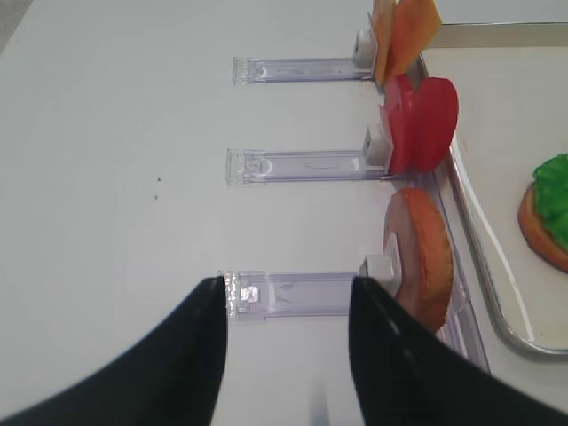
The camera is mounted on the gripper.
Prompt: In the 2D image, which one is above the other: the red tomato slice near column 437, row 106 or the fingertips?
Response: the red tomato slice near column 437, row 106

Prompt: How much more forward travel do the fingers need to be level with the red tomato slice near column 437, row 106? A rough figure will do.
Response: 0.23 m

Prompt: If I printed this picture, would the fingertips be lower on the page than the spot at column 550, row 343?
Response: no

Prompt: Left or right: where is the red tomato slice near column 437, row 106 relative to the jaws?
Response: right

